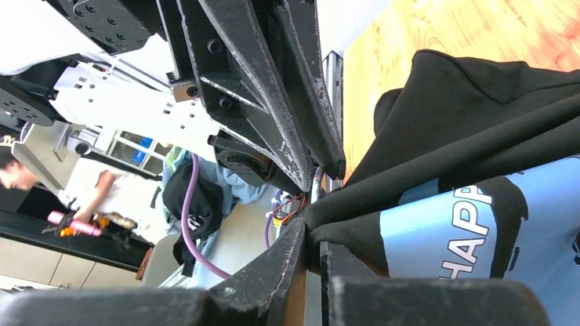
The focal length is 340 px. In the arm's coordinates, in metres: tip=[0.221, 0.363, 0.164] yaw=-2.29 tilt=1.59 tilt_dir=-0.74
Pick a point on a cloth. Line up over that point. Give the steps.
Cloth: at (504, 187)
Going straight down, the gripper lands at: (469, 301)
Offset right in the image ≈ 0.071 m
Offset up in the image ≈ -0.005 m, after correcting for the viewing angle (in raw pixels, the point is above the landing spot)
Image right, in the arm's axes = (cos(yaw), sin(yaw)) = (cos(-2.29), sin(-2.29)) = (-0.659, -0.752)
Image up, in the arm's axes = (-sin(yaw), cos(yaw)) = (0.752, -0.659)
Move = offset right * image right + offset up * image up = 0.071 * (-0.659, -0.752) + (-0.005) * (0.752, -0.659) = (-0.051, -0.050) m
Target = tip + move = (0.221, 0.363) + (-0.051, -0.050) = (0.170, 0.313) m
Length of the move = sqrt((-0.051)^2 + (-0.050)^2) = 0.071 m
Lined up already (within 0.02 m)? 0.071 >= 0.02, so no
